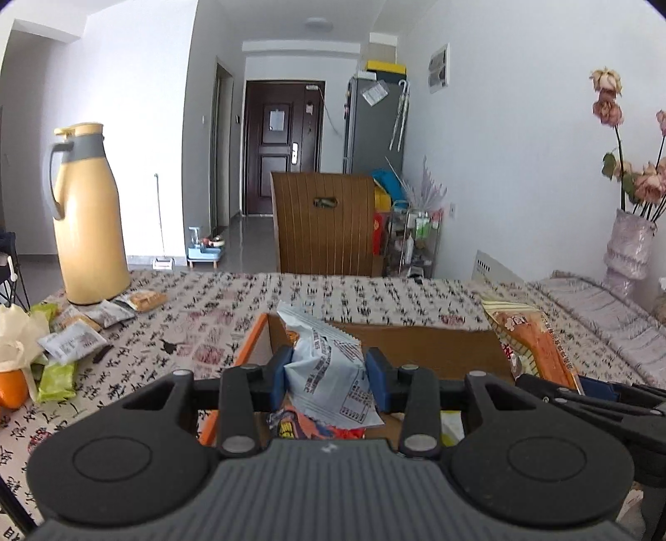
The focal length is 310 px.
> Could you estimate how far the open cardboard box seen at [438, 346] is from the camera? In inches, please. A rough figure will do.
13 inches.
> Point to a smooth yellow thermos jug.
[89, 224]
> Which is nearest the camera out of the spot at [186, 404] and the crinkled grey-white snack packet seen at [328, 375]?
The spot at [186, 404].
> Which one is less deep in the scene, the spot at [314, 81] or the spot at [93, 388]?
The spot at [93, 388].
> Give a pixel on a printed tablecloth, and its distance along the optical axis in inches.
[209, 307], 18 inches
